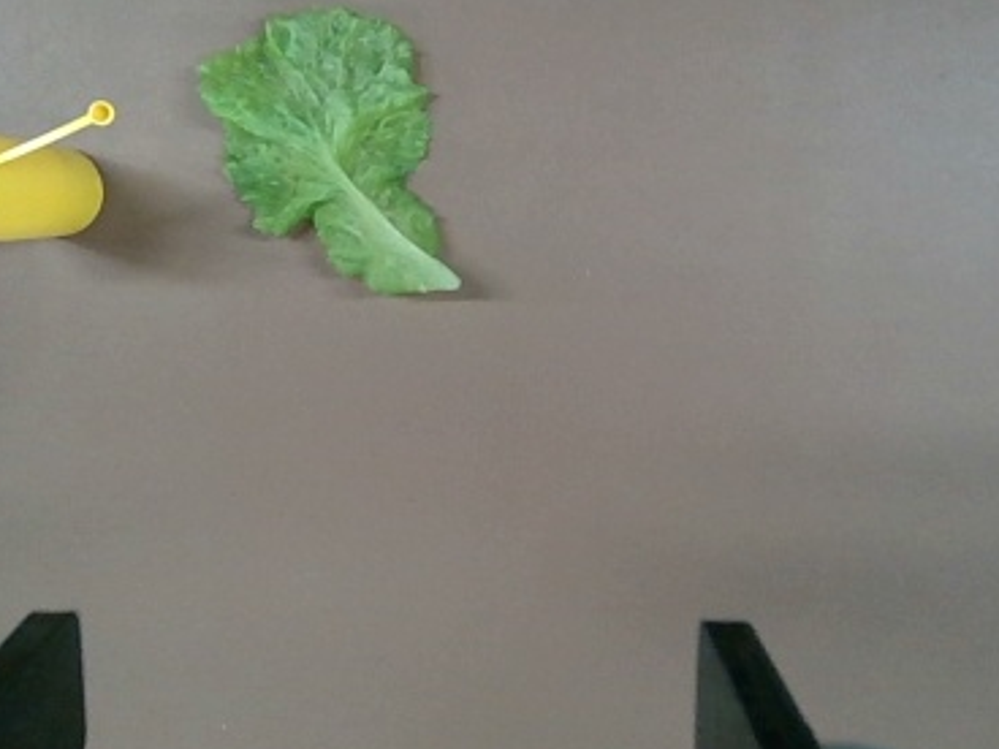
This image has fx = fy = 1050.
How far from the tips of my gripper is the yellow squeeze bottle?

Close to 34.2 centimetres.

Need the left-right offset of the ruffled green lettuce leaf wrt the fingertips.

My estimate is 6.0 centimetres to the left.

What's the gripper-frame vertical offset between the gripper's line and the ruffled green lettuce leaf?

8.1 centimetres up.

How far forward is the ruffled green lettuce leaf, measured from the fingertips along where the gripper points?

39.1 centimetres forward.

